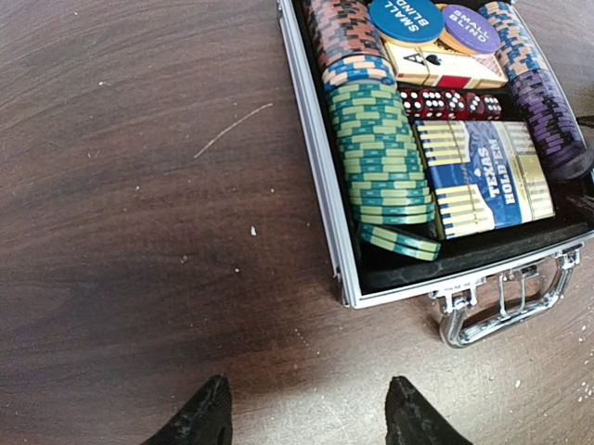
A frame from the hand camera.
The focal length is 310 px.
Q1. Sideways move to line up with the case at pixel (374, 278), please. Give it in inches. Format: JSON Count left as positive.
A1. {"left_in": -1.1}

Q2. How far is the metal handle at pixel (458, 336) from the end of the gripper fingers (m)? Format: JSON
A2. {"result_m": 0.098}

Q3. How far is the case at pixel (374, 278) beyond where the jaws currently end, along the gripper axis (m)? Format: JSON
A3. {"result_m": 0.044}

